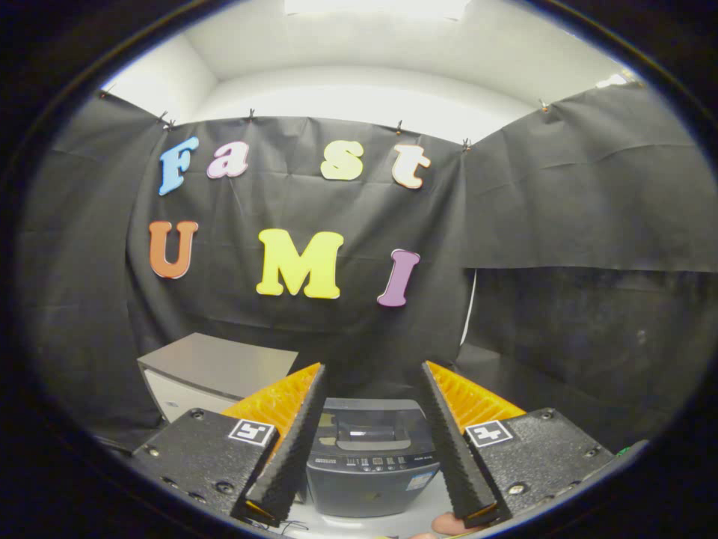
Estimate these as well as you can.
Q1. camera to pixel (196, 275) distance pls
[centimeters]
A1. 37.4 cm

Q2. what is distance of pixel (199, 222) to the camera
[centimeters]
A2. 36.2 cm

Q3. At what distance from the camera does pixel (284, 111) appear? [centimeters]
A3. 36.5 cm

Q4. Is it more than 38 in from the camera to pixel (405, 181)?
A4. no

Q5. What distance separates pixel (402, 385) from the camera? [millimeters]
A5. 464 mm

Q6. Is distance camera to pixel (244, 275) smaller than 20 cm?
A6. no

